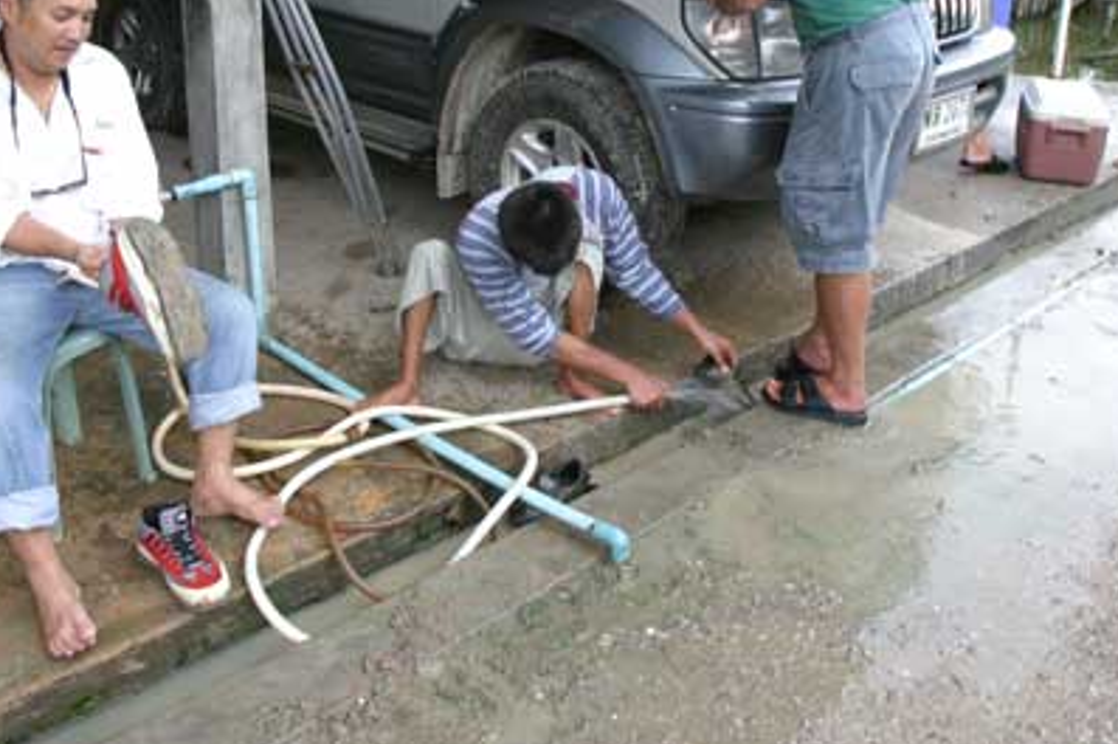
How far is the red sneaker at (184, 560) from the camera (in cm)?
267.8
